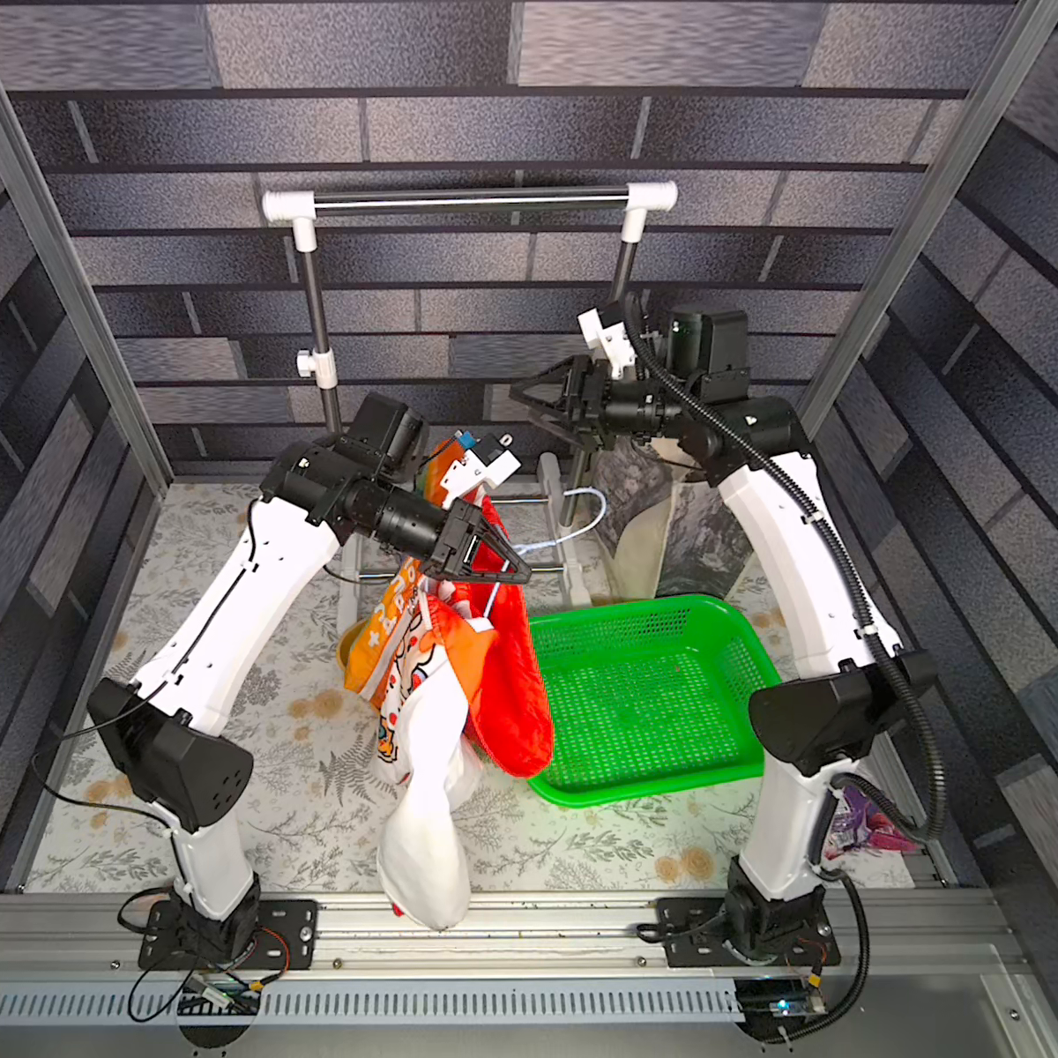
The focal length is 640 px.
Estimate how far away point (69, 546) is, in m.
0.968
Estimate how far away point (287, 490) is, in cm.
51.5
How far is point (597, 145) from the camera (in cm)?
83.9
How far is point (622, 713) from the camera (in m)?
0.931
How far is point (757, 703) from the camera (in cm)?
56.1
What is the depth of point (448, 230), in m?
0.922
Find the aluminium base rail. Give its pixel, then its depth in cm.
(586, 974), 74.7 cm
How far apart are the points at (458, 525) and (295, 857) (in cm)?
52.2
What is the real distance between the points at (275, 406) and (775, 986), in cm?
109.6
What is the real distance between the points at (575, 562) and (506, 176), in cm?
58.3
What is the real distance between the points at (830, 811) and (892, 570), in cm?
53.9
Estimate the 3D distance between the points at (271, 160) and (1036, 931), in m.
1.309
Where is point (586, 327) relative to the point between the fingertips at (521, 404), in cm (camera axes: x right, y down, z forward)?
6.5, -7.5, -3.1
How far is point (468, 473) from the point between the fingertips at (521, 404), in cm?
13.5
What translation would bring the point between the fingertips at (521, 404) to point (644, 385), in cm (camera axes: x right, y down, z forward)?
11.3, -0.3, -7.6
